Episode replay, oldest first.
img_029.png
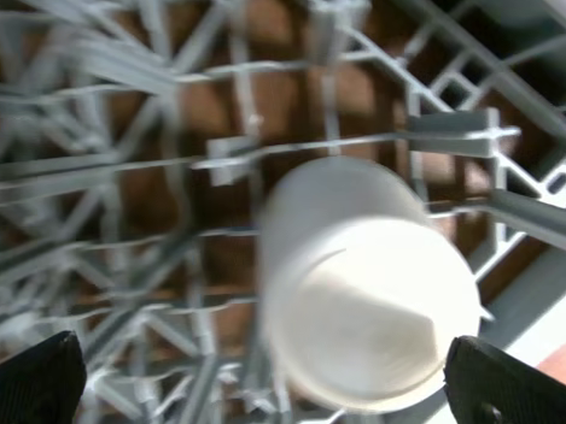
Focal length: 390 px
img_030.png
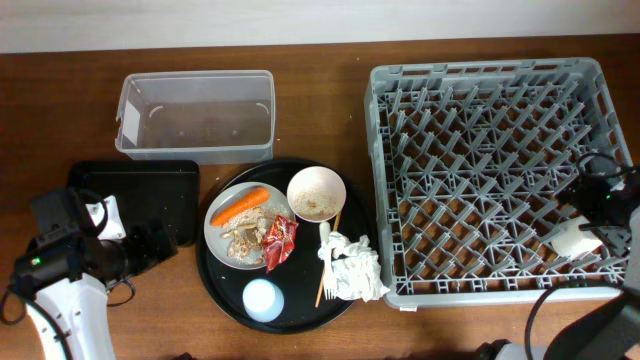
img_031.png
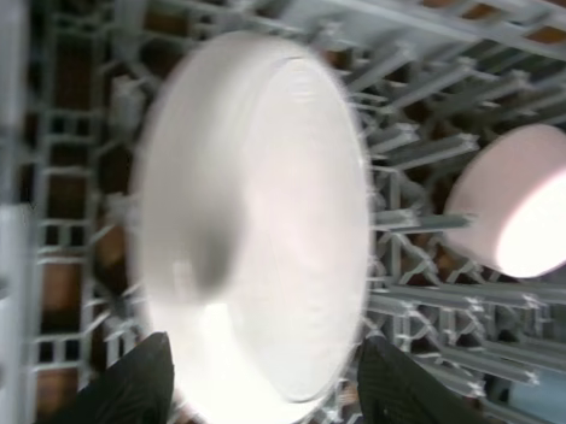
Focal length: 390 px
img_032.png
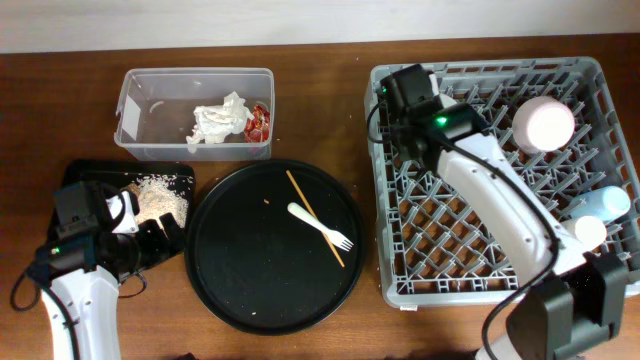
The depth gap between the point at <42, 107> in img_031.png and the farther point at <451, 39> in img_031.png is 0.09m.
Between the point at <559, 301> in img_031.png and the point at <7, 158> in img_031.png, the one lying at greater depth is the point at <559, 301> in img_031.png.
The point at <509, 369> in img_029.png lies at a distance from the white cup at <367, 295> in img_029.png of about 0.04m.
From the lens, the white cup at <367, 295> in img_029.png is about 0.11m away.
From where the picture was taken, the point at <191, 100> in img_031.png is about 0.13m away.
